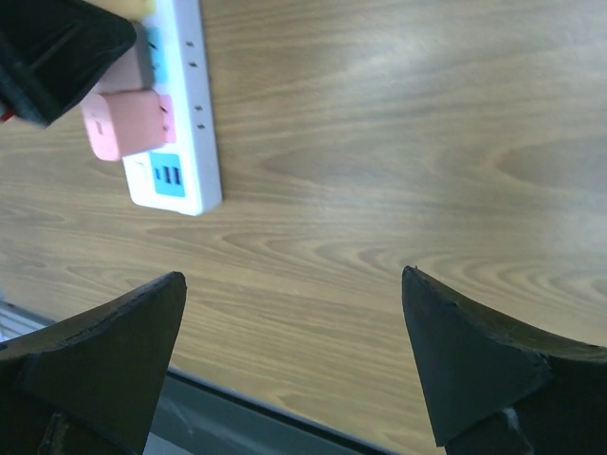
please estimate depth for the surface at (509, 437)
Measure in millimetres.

It's roughly 72 mm from the lens.

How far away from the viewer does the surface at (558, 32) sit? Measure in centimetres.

17.4 cm, roughly.

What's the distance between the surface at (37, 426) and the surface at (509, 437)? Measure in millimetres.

They're about 89 mm apart.

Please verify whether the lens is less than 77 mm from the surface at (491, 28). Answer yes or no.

No.

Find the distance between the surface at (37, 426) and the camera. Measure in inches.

It's about 2.7 in away.

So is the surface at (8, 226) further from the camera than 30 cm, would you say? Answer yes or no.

Yes.

